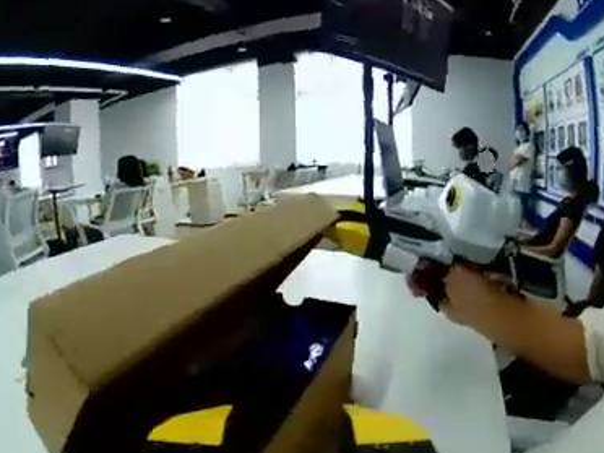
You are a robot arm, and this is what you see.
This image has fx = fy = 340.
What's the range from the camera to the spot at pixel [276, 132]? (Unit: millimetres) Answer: The camera is 5059 mm from the spot at pixel [276, 132].
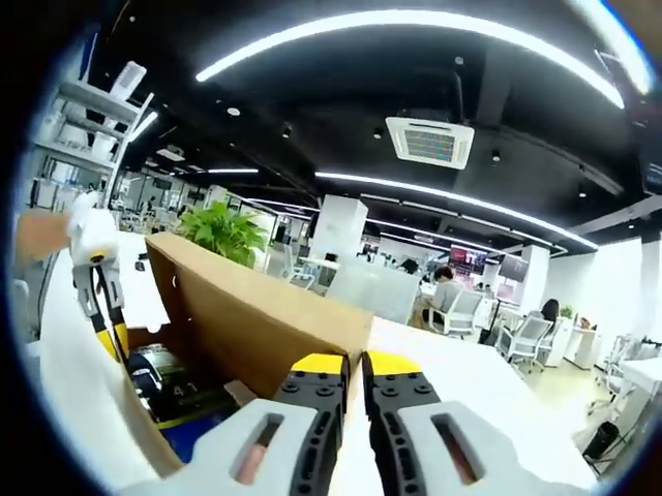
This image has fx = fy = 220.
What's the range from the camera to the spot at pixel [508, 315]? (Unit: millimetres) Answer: The camera is 2910 mm from the spot at pixel [508, 315].
